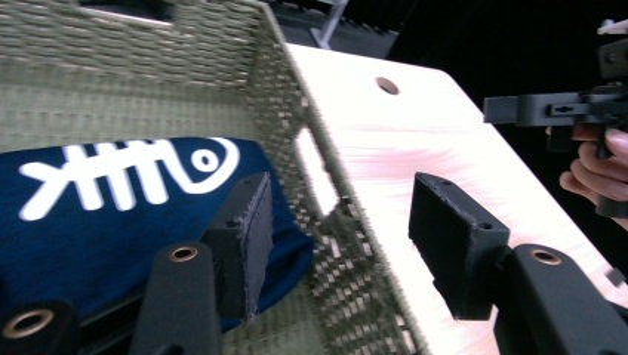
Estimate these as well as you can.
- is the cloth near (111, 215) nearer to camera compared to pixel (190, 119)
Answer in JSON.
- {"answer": true}
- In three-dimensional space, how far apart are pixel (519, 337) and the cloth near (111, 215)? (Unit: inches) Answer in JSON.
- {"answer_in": 9}
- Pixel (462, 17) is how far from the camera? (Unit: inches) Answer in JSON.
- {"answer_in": 59}
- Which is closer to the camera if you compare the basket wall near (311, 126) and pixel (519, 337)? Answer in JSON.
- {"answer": "pixel (519, 337)"}
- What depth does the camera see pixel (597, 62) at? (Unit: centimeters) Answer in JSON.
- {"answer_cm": 117}
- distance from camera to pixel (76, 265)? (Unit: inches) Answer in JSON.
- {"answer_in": 7}
